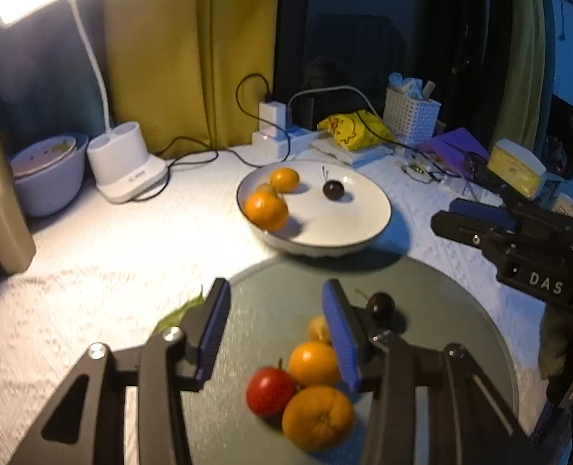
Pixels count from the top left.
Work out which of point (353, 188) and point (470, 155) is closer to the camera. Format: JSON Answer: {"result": "point (353, 188)"}
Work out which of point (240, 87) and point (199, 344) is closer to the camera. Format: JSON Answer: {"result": "point (199, 344)"}
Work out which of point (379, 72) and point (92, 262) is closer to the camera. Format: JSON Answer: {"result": "point (92, 262)"}
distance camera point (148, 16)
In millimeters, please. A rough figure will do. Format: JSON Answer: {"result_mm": 215}
